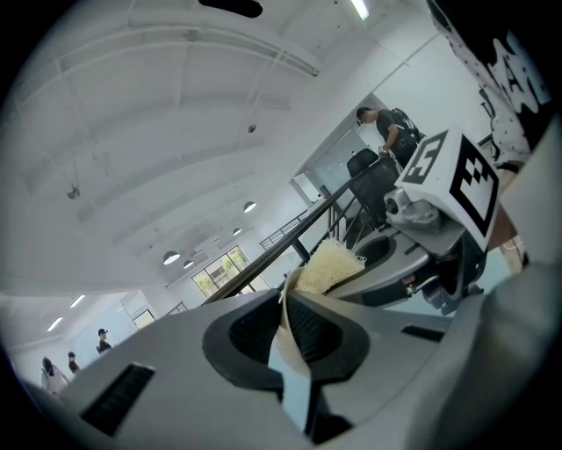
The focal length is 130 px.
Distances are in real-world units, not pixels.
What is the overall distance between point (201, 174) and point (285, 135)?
275.8 cm

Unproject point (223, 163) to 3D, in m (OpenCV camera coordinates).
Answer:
(-1.731, -1.857, 3.675)

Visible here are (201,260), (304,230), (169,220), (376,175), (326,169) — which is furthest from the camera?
(201,260)

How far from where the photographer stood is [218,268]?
6271mm

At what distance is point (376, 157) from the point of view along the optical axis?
1.11 m

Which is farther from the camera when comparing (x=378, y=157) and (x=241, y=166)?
(x=241, y=166)

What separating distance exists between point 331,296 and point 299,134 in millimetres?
4280

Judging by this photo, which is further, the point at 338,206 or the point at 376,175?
the point at 338,206

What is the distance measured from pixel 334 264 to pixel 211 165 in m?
4.22

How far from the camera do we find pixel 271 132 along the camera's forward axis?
375.3cm

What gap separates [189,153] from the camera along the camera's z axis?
100.86 inches

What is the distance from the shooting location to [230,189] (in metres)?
4.97

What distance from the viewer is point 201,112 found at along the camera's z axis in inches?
70.98

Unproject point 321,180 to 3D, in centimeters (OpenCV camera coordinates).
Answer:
(179.5, -192.0, 548.0)

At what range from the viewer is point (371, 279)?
0.09 meters

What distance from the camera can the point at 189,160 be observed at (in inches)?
107.42

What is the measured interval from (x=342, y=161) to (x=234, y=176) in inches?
160.16

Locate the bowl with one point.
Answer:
[285, 344]
